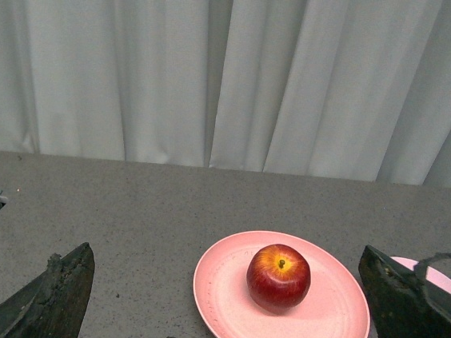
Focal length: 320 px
Prompt: Can I get the width of the apple at pixel [279, 271]? Answer in a sentence.
Response: A grasp on the apple at pixel [279, 271] requires a jaw opening of about 0.075 m.

Prompt: distance from camera to the apple at pixel [279, 271]? Answer in a sentence.
Response: The distance from the camera to the apple at pixel [279, 271] comes out to 0.387 m.

